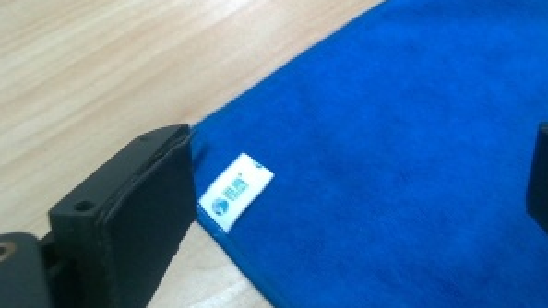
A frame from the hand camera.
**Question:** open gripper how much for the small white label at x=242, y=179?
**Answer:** About 2 centimetres.

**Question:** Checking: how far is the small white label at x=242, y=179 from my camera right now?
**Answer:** About 20 centimetres.

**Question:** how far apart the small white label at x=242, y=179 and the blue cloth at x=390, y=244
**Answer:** About 8 centimetres.

